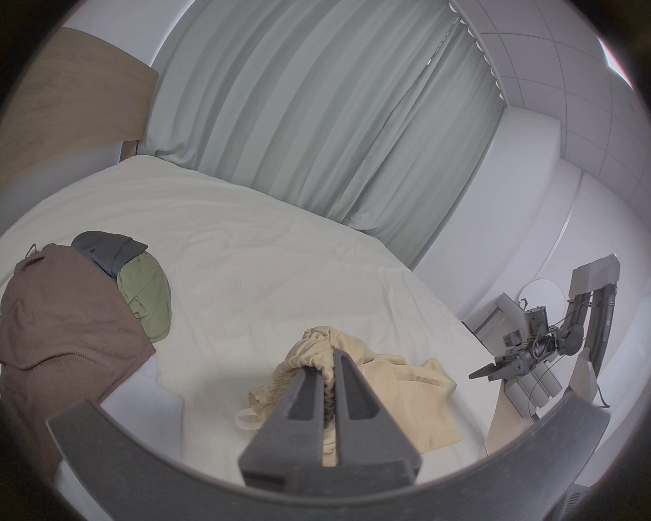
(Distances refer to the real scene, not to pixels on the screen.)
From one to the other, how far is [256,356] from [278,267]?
26.4cm

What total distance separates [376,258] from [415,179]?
913 millimetres

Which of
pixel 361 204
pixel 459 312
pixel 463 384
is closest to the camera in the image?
pixel 463 384

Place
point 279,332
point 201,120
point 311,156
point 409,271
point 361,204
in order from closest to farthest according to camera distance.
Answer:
point 279,332
point 201,120
point 311,156
point 409,271
point 361,204

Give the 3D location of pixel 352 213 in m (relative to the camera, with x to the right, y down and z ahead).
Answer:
(0.224, -0.398, 1.434)

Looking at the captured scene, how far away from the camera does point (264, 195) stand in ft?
3.348

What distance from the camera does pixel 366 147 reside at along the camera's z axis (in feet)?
3.660

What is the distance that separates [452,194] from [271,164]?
6.052 feet

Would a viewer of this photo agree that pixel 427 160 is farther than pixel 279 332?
Yes

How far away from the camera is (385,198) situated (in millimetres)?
1393

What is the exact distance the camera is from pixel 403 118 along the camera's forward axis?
0.986 meters

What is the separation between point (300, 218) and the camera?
3.222ft

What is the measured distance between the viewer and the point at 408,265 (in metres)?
2.025

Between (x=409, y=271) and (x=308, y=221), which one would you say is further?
(x=409, y=271)

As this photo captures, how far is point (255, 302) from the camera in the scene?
0.332 metres

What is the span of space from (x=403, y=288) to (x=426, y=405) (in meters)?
0.657

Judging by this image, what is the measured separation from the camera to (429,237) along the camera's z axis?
74.36 inches

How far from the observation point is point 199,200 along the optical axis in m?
0.542

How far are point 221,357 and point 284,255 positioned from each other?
0.364 metres

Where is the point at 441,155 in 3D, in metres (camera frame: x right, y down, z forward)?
(1.083, -0.988, 1.298)

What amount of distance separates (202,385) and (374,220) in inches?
60.61

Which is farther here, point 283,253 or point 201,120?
point 201,120

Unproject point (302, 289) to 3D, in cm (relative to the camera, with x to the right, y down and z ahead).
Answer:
(-5.8, 7.2, 44.4)
